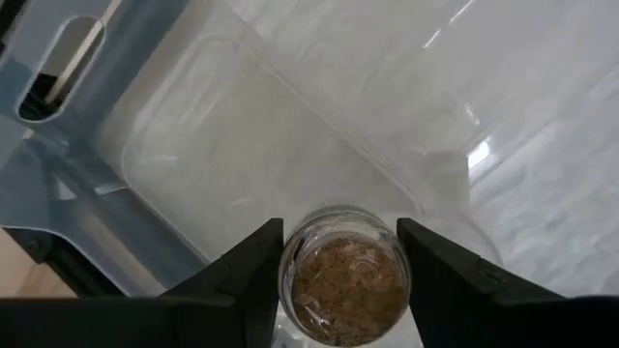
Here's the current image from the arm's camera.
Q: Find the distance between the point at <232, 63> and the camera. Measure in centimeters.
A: The depth is 18.7 cm.
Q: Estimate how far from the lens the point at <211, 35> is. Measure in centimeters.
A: 18.8 cm from the camera.
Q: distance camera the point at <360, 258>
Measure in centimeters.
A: Roughly 7.4 cm.
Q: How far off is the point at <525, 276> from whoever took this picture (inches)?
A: Its depth is about 6.8 in.
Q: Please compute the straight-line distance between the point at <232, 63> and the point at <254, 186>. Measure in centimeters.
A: Approximately 7.5 cm.
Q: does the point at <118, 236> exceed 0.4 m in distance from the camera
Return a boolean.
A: False
